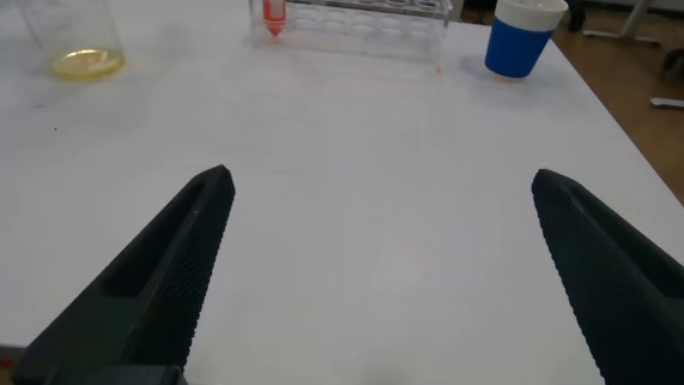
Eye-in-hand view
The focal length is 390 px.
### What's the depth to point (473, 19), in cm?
272.2 cm

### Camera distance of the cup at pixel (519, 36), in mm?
449 mm

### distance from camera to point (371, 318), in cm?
24.3 cm

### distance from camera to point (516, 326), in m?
0.245 m

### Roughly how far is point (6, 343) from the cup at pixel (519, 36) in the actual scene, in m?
0.528 m

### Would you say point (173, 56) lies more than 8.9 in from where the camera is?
yes

